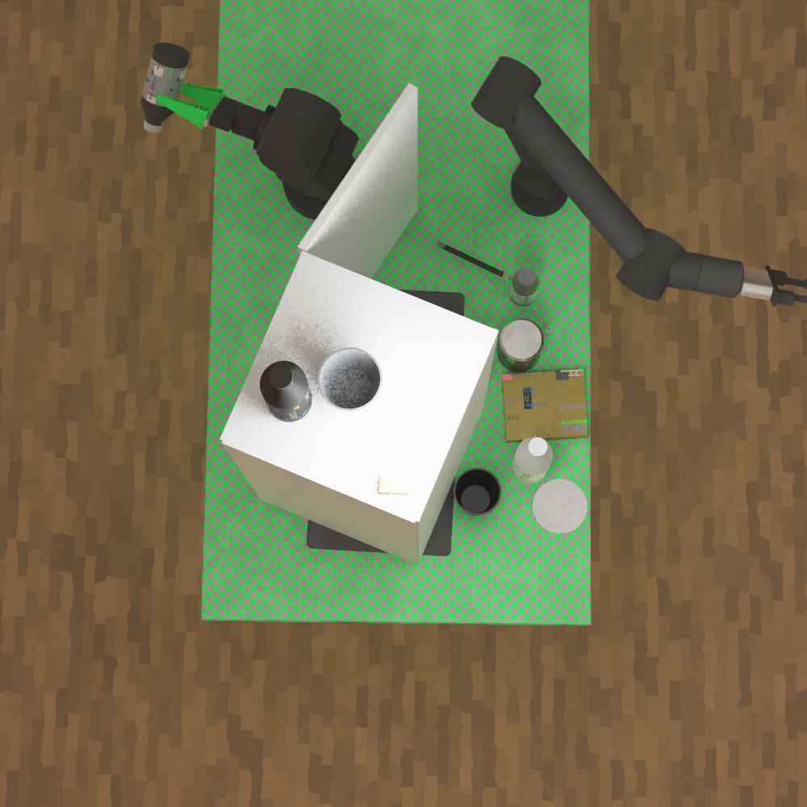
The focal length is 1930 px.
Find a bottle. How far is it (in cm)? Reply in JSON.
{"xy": [163, 82], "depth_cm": 317.9}
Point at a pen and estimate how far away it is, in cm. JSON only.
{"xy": [472, 260], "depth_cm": 334.2}
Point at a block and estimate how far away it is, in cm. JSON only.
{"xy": [393, 485], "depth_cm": 261.6}
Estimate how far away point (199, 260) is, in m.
4.22
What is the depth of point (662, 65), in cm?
428.8
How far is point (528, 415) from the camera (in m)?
3.28
